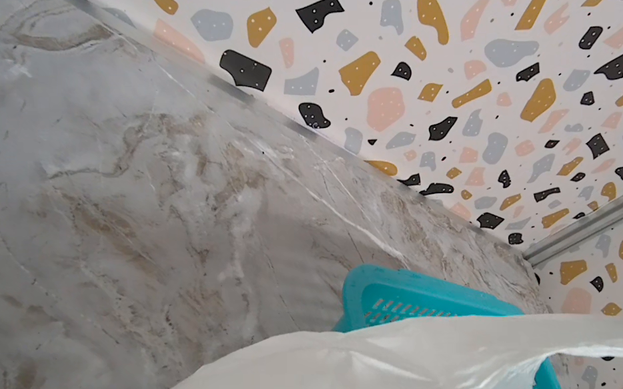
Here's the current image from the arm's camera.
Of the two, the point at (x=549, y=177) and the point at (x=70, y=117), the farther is the point at (x=549, y=177).
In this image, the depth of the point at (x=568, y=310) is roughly 80.4 cm.
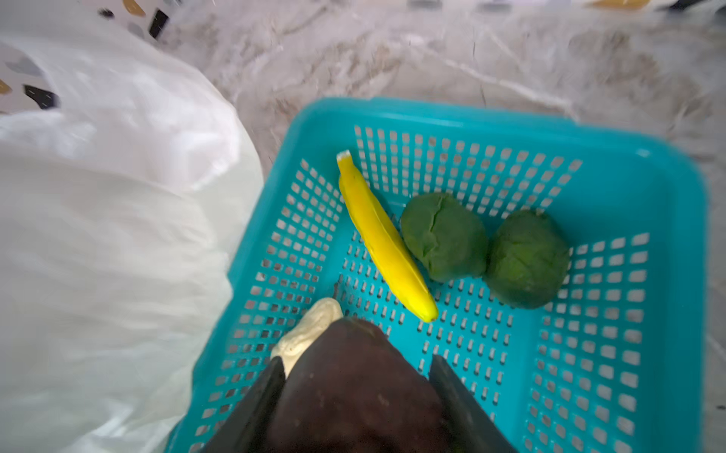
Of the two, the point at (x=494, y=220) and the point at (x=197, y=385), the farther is the point at (x=494, y=220).
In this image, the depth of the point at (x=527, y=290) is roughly 18.7 cm.
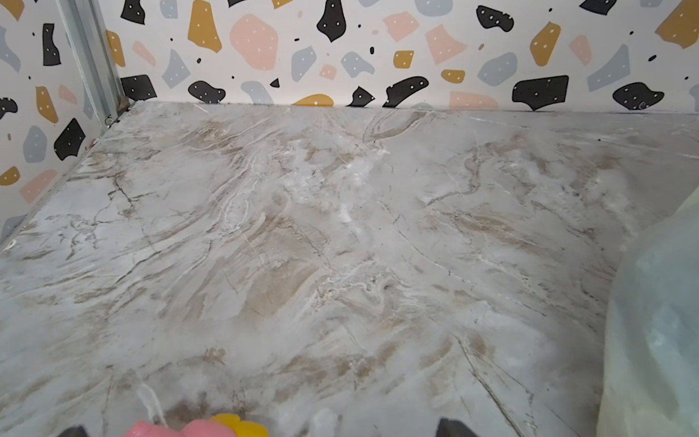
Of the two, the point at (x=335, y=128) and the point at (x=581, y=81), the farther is the point at (x=581, y=81).
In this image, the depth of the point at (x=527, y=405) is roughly 21.4 cm.
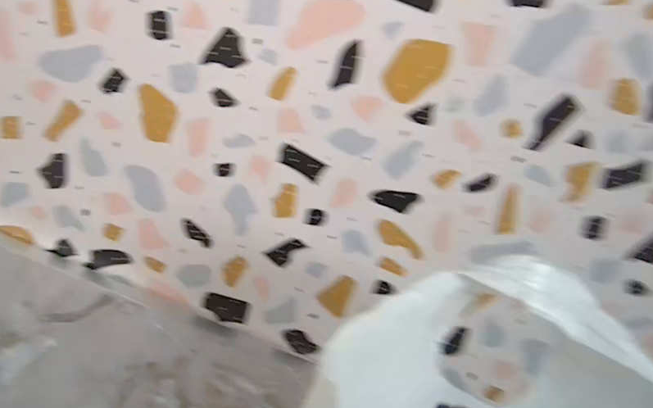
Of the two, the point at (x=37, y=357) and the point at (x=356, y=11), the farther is the point at (x=356, y=11).
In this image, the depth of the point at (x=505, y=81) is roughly 59.5 cm.
